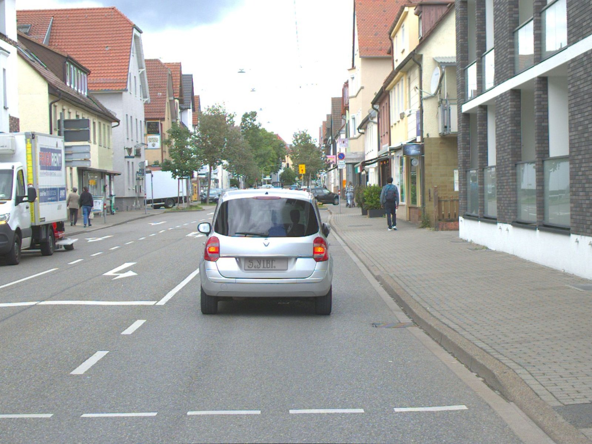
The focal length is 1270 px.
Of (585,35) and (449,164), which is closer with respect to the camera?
(585,35)

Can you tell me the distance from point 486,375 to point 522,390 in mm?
1315

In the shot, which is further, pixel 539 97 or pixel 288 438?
pixel 539 97

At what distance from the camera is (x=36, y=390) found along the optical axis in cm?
988

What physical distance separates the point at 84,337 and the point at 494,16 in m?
18.9

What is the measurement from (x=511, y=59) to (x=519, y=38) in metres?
1.02

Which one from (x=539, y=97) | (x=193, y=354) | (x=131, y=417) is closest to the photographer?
(x=131, y=417)

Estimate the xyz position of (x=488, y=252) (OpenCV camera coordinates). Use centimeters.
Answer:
(409, 64, 2706)

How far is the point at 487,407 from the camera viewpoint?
864 centimetres

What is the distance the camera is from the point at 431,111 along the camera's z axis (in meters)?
42.1

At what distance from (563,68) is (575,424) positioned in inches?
554

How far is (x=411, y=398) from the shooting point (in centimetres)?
922

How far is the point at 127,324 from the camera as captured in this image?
14662 mm

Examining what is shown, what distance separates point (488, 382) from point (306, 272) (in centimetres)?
519

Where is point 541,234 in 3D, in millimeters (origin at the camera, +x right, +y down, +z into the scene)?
(4496, 234, 23290)

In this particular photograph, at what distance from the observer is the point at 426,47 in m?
48.0

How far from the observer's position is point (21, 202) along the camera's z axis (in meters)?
27.4

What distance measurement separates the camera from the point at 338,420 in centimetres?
823

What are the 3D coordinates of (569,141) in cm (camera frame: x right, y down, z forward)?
(482, -141, 2243)

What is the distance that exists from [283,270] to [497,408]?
663 cm

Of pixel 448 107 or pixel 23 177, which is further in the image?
pixel 448 107

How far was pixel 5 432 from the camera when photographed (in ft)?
26.1

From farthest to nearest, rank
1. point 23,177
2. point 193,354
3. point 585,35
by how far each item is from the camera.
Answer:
point 23,177, point 585,35, point 193,354
